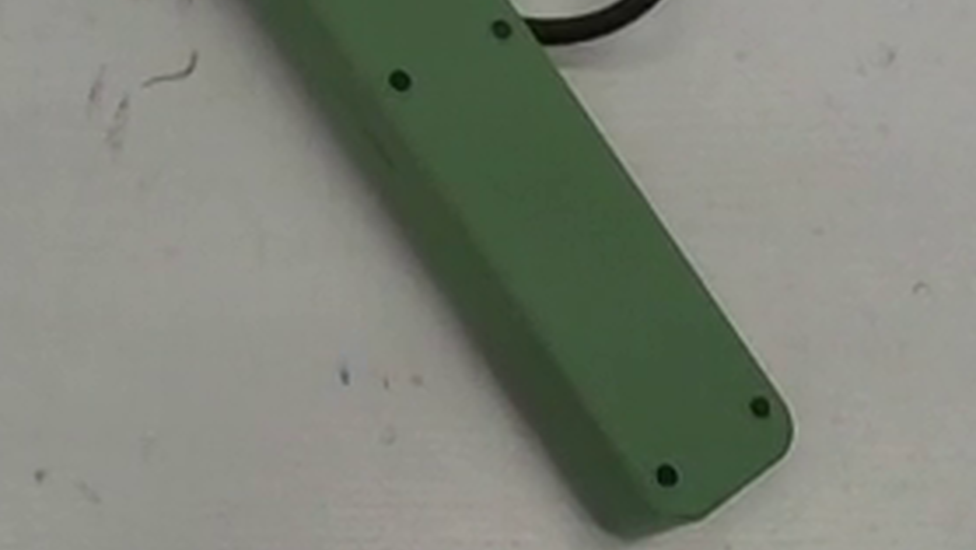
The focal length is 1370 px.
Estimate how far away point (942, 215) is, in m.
0.374
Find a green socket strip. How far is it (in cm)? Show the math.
Location: (550, 250)
Endpoints: (341, 127), (512, 11)
Apparent size = sqrt((512 - 341)^2 + (127 - 11)^2) = 207 px
Real size: about 5.0 cm
Depth = focal length * real size / apparent size = 1370 * 5.0 / 207 = 33.1 cm
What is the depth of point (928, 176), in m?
0.376
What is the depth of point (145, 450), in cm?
33.2
